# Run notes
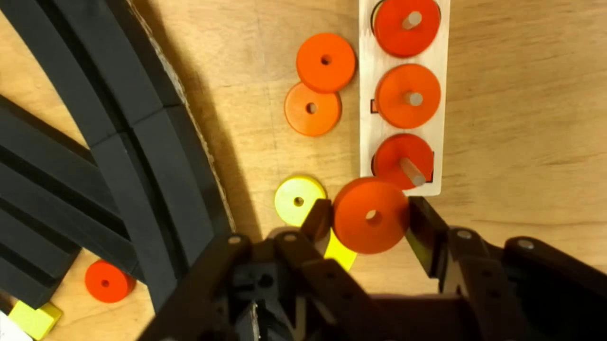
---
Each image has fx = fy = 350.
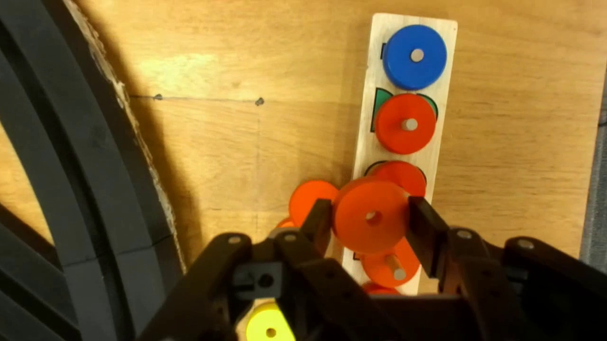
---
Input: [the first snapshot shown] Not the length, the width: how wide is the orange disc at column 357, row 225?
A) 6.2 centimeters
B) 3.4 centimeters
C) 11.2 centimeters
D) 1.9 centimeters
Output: B)
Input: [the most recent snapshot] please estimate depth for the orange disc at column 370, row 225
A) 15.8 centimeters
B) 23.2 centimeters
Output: A)
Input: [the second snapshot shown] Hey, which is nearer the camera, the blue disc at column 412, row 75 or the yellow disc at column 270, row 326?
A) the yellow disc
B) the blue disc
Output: B)
